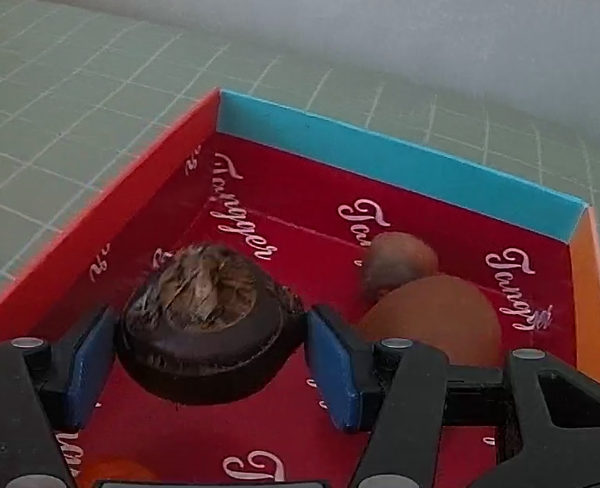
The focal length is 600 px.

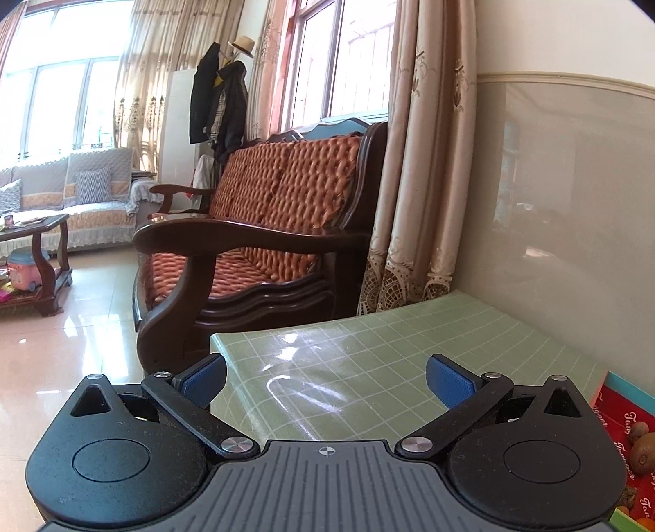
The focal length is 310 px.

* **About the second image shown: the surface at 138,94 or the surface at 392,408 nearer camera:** The surface at 392,408.
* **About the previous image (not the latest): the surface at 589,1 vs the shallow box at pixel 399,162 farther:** The surface at 589,1.
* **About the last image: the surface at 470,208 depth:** 64 cm.
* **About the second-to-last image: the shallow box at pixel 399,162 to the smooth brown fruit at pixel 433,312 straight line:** 7 cm.
